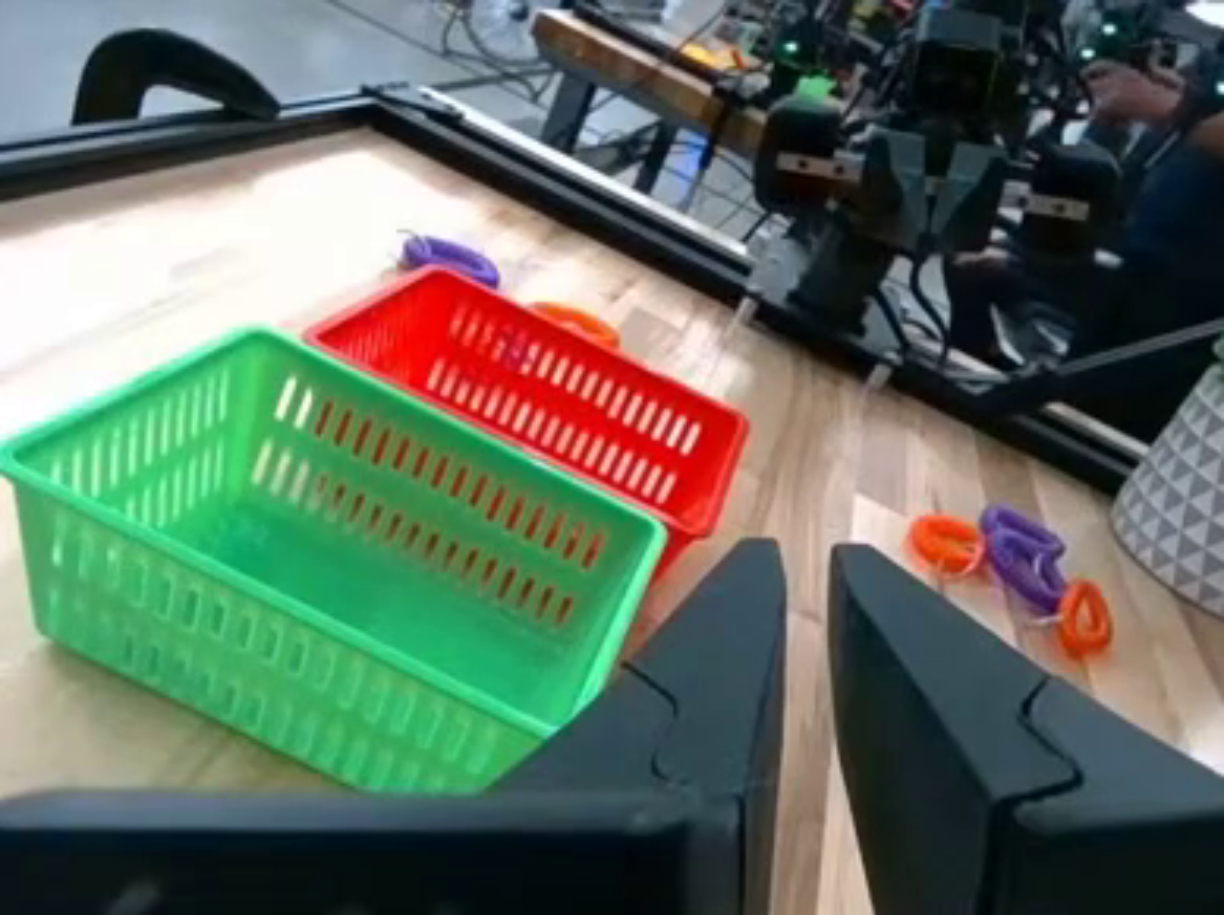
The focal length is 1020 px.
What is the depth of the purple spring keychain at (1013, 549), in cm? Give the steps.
Actual span ≈ 5.3 cm
Edges: (980, 527), (1064, 583)
Span in the image = √((1064 - 980)² + (583 - 527)²) = 101 px
Depth = focal length × actual span / span in the image = 1020 × 5.3 / 101 = 53.5 cm
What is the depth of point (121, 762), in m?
0.239
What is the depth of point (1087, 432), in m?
0.775
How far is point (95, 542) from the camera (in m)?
0.236
